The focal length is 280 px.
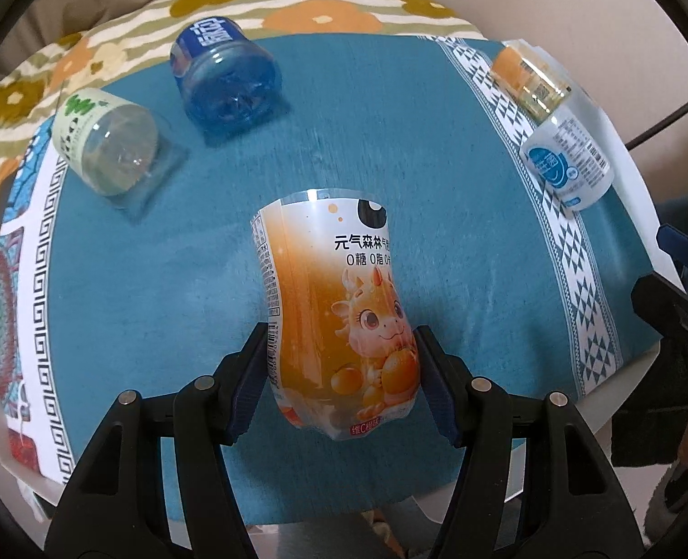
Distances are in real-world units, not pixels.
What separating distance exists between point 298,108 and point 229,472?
23.5cm

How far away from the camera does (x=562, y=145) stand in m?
0.14

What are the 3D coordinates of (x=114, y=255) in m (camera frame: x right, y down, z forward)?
(-0.148, -0.012, 0.135)

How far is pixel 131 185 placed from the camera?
13.9 centimetres

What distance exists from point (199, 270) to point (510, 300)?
0.618 ft

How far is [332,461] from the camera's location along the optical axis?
125mm

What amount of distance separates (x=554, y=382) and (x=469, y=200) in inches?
5.72

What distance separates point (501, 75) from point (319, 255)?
0.27 meters

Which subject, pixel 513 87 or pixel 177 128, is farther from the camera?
pixel 513 87

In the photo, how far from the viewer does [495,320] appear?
0.502ft

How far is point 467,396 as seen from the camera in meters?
0.07

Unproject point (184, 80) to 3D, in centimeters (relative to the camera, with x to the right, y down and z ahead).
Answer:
(-9.3, -11.3, 11.2)

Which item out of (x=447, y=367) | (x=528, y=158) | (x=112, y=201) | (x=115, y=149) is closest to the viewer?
(x=447, y=367)

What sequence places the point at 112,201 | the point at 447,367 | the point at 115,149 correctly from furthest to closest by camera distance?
the point at 112,201, the point at 115,149, the point at 447,367

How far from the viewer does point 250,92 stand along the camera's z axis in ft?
0.45

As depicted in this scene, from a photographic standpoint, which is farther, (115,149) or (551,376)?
(551,376)

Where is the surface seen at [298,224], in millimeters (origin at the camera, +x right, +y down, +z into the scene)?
(-14, -17, 86)

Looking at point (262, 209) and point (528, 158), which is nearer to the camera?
point (262, 209)

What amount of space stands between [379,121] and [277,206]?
0.434 ft

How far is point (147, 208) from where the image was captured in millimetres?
143

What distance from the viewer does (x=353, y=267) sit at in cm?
8.7

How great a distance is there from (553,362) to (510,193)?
129 mm

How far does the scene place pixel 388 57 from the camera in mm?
196
